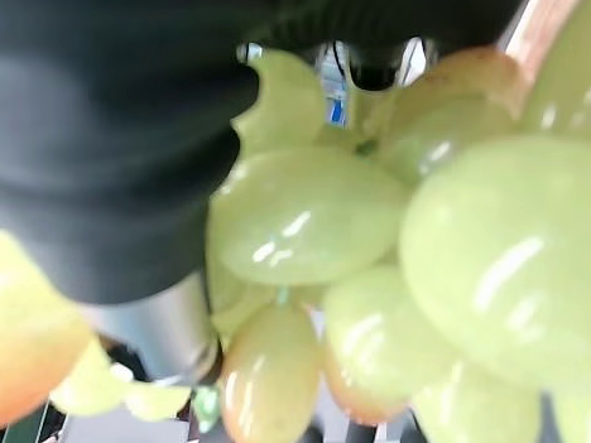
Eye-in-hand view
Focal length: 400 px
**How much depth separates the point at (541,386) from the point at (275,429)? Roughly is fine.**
The point at (275,429) is farther by 0.04 meters.

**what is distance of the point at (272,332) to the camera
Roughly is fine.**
Looks like 0.10 meters.

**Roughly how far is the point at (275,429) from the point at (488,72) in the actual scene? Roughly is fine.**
I get 0.10 meters.

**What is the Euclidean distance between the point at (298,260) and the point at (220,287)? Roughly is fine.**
It comes to 0.02 meters.

